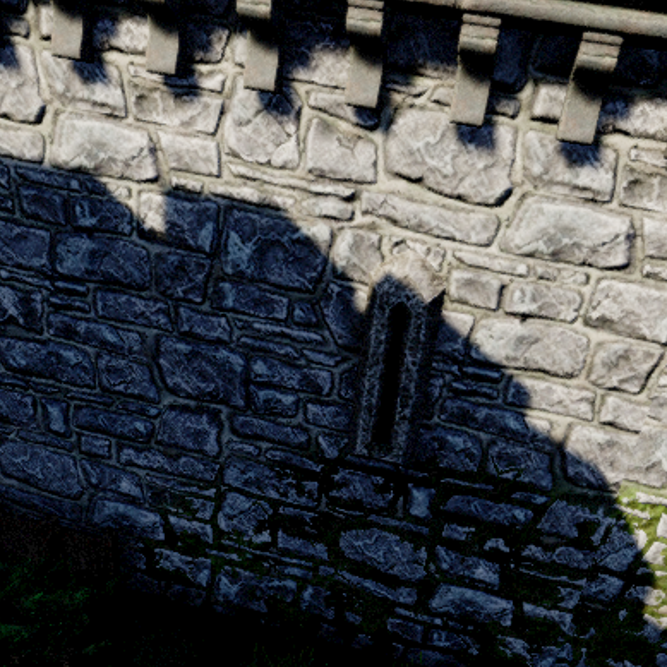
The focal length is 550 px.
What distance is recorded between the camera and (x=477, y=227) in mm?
5455

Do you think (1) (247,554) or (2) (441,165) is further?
(1) (247,554)

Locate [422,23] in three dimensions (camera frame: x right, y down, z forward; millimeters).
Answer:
(840, -2800, 5042)

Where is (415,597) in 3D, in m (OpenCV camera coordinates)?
(1.15, 3.61, 7.24)

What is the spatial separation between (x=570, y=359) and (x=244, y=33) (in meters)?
4.59

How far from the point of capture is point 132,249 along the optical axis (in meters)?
6.72

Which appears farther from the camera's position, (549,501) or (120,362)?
(120,362)

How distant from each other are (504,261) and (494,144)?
113 centimetres

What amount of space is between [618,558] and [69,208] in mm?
7652

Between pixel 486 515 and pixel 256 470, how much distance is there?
300 centimetres

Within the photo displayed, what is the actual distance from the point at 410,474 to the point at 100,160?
498 cm

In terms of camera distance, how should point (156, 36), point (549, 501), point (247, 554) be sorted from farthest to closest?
1. point (247, 554)
2. point (549, 501)
3. point (156, 36)

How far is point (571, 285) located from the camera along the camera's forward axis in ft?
17.5

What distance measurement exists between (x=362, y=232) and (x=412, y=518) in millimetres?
3637

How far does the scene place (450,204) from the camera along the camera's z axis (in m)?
5.47

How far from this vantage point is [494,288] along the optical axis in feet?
18.4

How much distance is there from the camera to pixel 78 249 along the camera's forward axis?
6.93 m

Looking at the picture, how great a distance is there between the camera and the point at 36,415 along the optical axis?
802 centimetres

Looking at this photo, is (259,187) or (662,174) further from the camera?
(259,187)

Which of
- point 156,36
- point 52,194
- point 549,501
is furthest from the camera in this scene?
point 52,194

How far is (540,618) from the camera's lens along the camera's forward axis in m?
6.77

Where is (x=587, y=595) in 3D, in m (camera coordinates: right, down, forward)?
(3.24, 3.35, 6.46)

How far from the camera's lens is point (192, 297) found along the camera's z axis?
6.70 meters
